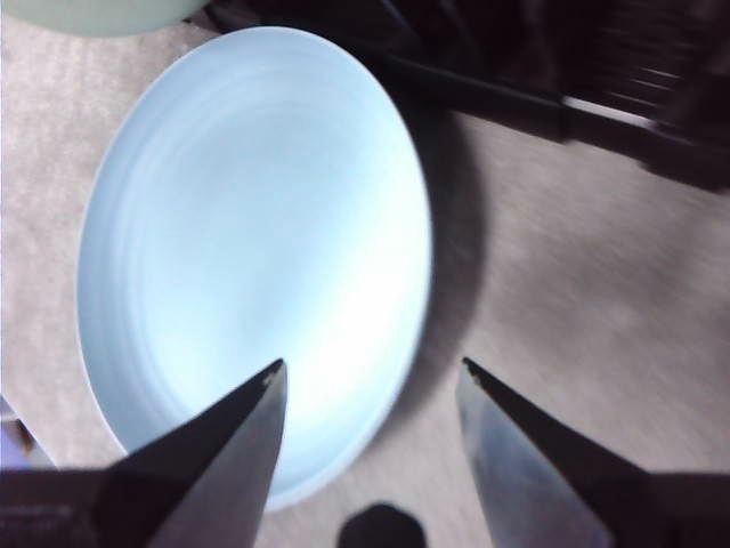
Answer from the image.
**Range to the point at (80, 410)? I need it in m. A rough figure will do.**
Roughly 0.30 m.

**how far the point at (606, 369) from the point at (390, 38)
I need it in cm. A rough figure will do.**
My estimate is 14 cm.

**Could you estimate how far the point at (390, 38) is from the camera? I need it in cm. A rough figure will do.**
Roughly 19 cm.

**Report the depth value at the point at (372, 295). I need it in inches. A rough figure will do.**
The point at (372, 295) sits about 8 in away.

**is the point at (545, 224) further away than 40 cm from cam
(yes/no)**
no

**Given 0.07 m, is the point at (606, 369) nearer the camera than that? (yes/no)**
no

